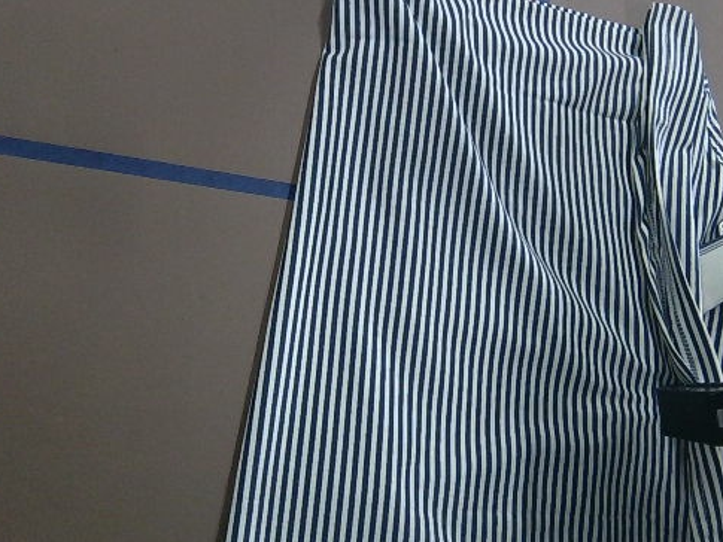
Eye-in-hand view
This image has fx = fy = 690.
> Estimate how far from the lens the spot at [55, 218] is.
~374 millimeters
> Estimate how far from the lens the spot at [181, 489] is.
~372 millimeters
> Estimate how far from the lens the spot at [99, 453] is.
~365 millimeters
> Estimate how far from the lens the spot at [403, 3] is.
~428 millimeters
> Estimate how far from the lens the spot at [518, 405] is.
~419 millimeters
